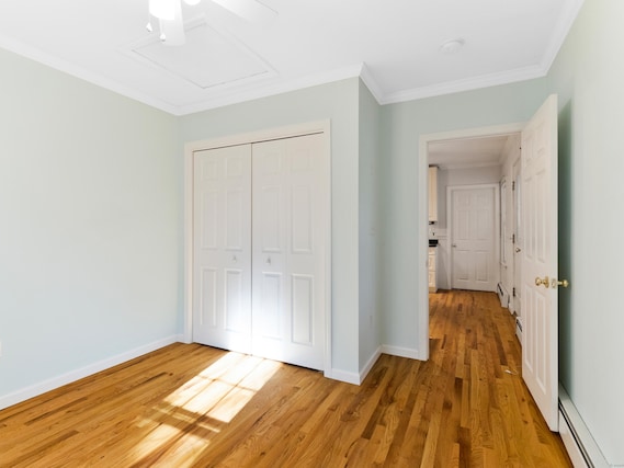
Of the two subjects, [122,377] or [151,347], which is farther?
[151,347]

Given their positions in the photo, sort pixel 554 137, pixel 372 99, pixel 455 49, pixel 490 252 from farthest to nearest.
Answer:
pixel 490 252, pixel 372 99, pixel 455 49, pixel 554 137

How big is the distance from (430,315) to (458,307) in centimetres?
75

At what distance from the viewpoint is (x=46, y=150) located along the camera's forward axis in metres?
2.44

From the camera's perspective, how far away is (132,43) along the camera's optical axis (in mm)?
2311

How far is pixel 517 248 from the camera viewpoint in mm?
4494

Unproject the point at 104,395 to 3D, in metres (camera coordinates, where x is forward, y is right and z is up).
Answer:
(2.41, -1.54, -1.19)

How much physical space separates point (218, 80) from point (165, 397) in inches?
103

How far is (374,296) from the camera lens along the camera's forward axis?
3.12m

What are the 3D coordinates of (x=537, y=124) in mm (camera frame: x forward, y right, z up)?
(2291, 1500, 731)

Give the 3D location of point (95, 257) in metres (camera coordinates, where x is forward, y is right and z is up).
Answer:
(2.76, -1.84, -0.20)

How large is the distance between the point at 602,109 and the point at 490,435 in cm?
185

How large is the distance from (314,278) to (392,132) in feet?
5.29

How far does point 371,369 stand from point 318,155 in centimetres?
191

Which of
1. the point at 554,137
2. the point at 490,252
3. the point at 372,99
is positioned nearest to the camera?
the point at 554,137

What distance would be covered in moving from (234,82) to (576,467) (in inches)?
135

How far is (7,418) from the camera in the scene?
2071 millimetres

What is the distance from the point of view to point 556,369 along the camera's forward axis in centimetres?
202

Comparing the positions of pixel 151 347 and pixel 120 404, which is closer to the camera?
pixel 120 404

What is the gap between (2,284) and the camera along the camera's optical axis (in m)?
2.19

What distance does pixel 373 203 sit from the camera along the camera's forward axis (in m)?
3.06

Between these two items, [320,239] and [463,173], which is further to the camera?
[463,173]

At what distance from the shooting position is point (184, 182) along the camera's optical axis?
139 inches
